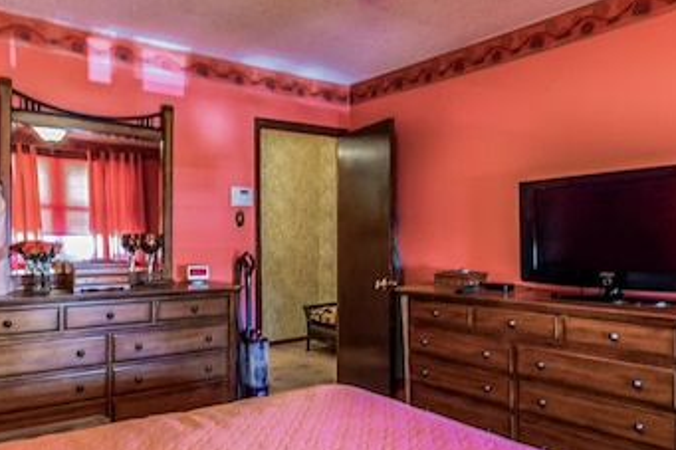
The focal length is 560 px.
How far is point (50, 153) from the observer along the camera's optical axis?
3125 mm

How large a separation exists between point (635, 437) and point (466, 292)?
39.4 inches

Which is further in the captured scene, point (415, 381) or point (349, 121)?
point (349, 121)

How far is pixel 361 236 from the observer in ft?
13.5

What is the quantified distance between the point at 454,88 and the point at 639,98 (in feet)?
3.85

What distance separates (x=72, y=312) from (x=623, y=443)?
2543 mm

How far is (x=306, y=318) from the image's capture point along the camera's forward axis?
6.34m

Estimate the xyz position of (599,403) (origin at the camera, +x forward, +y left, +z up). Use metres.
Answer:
(2.43, -1.11, -0.76)

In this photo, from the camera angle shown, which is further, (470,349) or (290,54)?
(290,54)

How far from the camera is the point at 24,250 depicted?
298cm

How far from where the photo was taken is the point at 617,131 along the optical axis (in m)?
2.99

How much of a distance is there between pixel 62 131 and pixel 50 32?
1.84 ft

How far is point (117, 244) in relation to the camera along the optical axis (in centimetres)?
331

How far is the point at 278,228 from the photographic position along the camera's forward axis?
6.47 meters

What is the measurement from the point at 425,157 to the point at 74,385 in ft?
8.60

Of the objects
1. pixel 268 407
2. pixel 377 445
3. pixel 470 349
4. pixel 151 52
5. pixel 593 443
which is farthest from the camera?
pixel 151 52

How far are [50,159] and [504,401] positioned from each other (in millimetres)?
2763

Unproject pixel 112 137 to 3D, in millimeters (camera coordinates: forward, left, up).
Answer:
(3352, 1372, 522)

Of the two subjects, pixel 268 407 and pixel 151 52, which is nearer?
pixel 268 407

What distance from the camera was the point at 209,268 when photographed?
376 centimetres

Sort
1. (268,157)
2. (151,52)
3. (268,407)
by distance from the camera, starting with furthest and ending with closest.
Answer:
(268,157) > (151,52) > (268,407)

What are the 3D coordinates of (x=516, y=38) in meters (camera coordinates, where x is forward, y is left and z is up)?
(3.42, -1.04, 1.09)

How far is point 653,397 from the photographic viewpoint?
7.44ft
